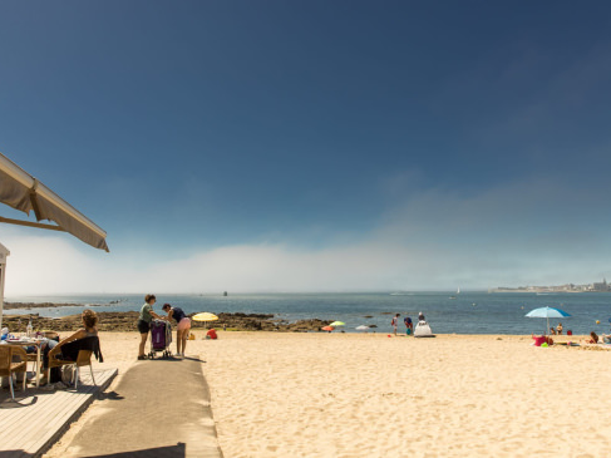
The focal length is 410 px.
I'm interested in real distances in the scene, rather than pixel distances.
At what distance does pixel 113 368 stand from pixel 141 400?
299 centimetres

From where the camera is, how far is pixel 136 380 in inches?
337

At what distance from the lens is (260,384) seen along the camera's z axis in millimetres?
9153

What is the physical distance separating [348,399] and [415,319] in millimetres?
59351

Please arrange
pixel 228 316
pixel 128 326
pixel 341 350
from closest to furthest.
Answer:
pixel 341 350, pixel 128 326, pixel 228 316

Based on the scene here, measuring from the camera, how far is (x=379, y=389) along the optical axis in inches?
345

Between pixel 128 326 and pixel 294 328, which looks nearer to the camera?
pixel 128 326

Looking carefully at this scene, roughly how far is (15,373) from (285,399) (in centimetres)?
474

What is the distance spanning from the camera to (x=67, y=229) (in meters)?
4.38

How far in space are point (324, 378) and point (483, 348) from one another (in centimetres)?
976

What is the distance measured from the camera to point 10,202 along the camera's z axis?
3280 millimetres

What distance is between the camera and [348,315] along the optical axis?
69379mm

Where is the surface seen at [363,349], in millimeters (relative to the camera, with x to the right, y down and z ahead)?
(2324, 4851, 16329)

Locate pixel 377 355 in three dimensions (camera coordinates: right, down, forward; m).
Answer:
(2.51, 4.45, 14.24)

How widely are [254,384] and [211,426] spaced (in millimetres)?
3312

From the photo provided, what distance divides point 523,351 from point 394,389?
9751mm

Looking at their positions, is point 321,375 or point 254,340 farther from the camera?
point 254,340

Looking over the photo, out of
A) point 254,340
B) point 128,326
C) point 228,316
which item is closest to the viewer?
point 254,340

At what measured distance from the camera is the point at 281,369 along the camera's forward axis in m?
11.1

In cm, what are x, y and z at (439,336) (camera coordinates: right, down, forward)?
(847, 681, 2560)

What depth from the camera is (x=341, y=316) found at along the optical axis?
66.2 meters

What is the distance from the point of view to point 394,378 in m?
9.99
